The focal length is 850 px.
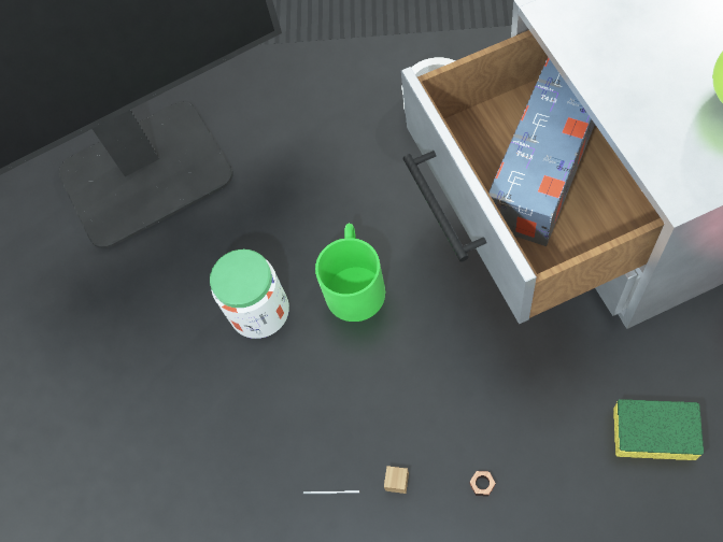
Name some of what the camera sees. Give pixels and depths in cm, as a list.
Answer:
- cube [396, 480]: 98.0 cm
- jar [249, 294]: 100.7 cm

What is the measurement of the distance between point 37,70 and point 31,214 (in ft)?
0.977

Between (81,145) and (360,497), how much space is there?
670 mm

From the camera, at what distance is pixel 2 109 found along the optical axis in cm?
100.6

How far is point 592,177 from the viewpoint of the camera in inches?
38.83

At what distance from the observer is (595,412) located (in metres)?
1.011

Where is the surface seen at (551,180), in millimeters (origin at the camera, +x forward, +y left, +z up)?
(910, -206, 99)

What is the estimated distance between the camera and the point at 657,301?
1.006 meters

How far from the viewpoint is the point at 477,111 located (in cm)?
104.4

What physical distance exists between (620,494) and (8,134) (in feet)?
2.771

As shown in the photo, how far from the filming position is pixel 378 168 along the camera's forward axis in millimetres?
1194

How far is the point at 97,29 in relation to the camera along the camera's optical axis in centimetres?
98.3

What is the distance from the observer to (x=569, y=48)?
0.916m

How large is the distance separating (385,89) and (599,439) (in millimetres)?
588

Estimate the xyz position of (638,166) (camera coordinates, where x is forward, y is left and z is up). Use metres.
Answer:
(0.844, -0.280, 0.106)
